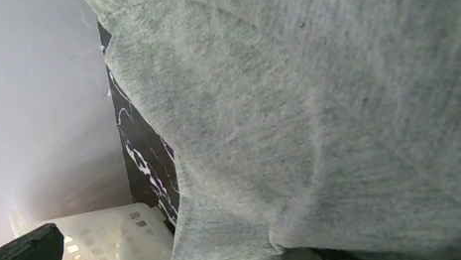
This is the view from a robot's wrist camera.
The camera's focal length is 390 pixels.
How far are you from the grey t-shirt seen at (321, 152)? Measure from the fingertips.
(A) 4 in
(B) 8 in
(C) 3 in
(D) 6 in

C

how much further does the gripper need to advance to be level with the white basket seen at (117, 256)
I need it in inches. Roughly is fine.

2 in

